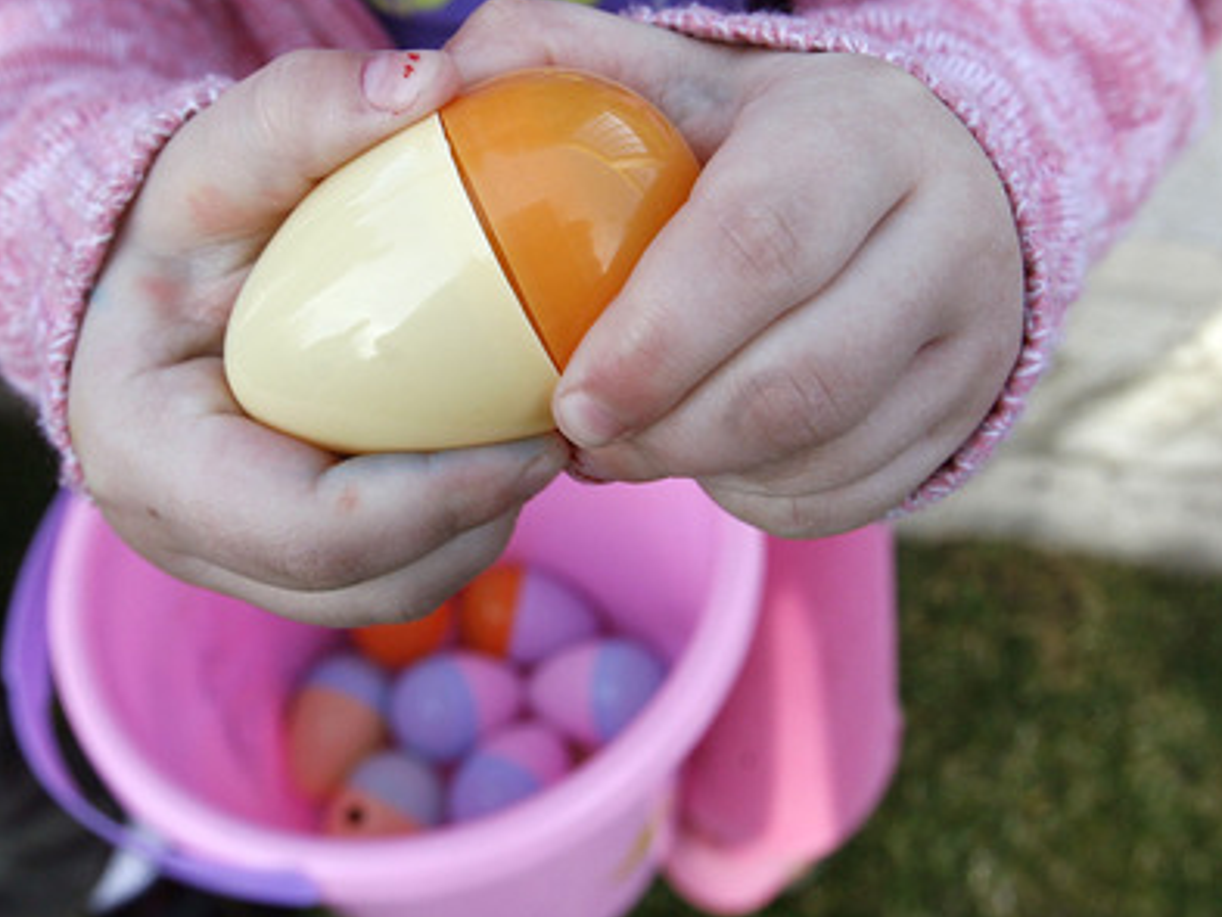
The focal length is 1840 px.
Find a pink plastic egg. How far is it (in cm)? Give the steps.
Position in the image: (334, 722)
Endpoints: (306, 794), (362, 657)
Size in pixels = sqrt((362 - 306)^2 + (794 - 657)^2) = 148 px
Real size ≈ 3.9 cm
Distance from the camera = focal length * real size / size in pixels = 1840 * 3.9 / 148 = 48.5 cm
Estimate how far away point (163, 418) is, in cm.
29.3
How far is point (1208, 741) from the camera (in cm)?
56.2
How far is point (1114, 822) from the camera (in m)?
0.55
